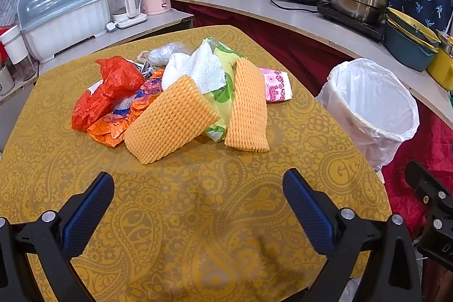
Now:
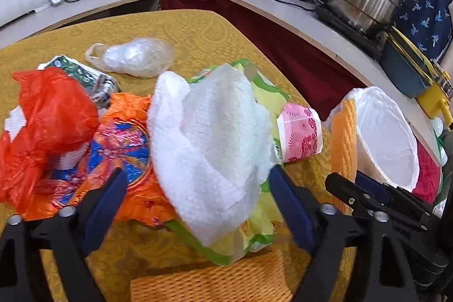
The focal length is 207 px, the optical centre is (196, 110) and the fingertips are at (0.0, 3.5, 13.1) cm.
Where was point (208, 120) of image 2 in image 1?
[190, 64]
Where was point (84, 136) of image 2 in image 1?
[135, 86]
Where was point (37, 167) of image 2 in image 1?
[107, 100]
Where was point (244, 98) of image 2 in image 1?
[204, 52]
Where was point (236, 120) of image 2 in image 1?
[198, 59]
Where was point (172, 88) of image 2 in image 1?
[178, 58]
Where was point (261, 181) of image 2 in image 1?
[211, 89]
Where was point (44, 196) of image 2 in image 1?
[106, 122]
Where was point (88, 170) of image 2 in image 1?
[135, 99]
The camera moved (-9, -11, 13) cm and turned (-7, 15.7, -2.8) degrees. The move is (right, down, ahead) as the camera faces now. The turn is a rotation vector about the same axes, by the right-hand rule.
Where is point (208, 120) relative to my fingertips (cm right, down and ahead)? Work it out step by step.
Same point in image 1: (190, 64)
Lens distortion: small
Corrected for the turn = (190, 64) rotated by (7, -15.7, 2.8) degrees = (133, 32)
Parallax in y = 32 − 120 = -88 px
Pixels from centre = 32 − 110 = -78 px
Depth = (focal length × move down − pixels from centre × move ahead) ÷ parallax = (207 × (-11) − (-78) × 13) ÷ (-88) = (-2277 − (-1014)) ÷ (-88) = -1263 ÷ (-88) = 14.4 cm
Right of the camera = (x − centre x) × depth ÷ focal length = (208 − 196) × 14.4 ÷ 207 = 0.8 cm
Down from the camera = (y − centre y) × depth ÷ focal length = (120 − 110) × 14.4 ÷ 207 = 0.7 cm
From the fingertips = (right, down, depth) − fingertips = (0.8, 0.7, 14.4) − (0.0, 3.5, 13.1) = (0.8, -2.8, 1.3) cm
If I closed now, would that point be between the fingertips? no
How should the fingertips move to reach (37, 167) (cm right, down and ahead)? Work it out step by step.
Same point in image 1: (107, 100)
Lens distortion: too large to triangulate
Depth by eye ≈ 13.2 cm
Right of the camera ≈ -13.6 cm
Down from the camera ≈ 4.8 cm
From the fingertips = (right, down, depth) − fingertips = (-13.6, 4.8, 13.2) − (0.0, 3.5, 13.1) = (-13.6, 1.3, 0.1) cm
If I closed now, would that point be between the fingertips? no
